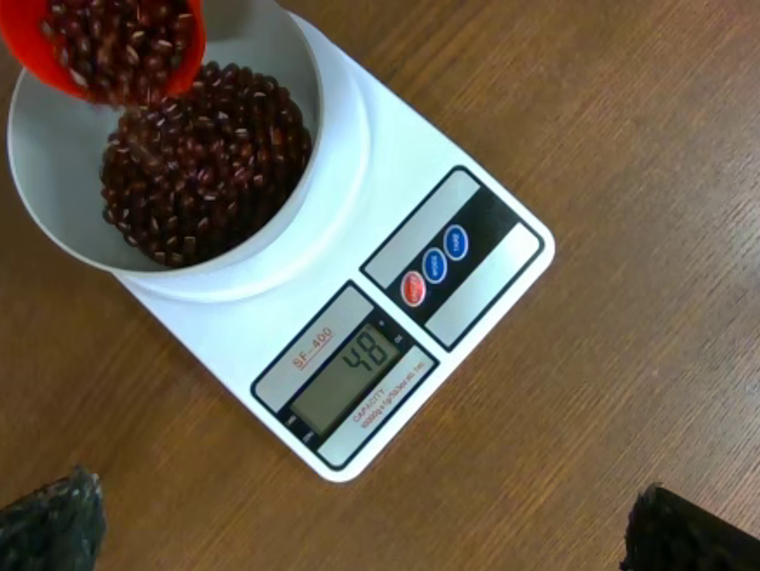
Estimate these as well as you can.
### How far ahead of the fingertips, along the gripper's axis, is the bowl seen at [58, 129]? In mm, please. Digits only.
166

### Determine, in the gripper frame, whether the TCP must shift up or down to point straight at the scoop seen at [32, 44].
up

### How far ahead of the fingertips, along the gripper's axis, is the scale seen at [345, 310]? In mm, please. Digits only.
159

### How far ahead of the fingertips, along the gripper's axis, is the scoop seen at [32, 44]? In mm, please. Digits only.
116

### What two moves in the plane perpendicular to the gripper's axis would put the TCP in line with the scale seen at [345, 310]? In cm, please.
1.3 to the left / 3.9 down

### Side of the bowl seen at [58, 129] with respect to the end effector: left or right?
left

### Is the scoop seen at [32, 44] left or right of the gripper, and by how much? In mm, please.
103 to the left

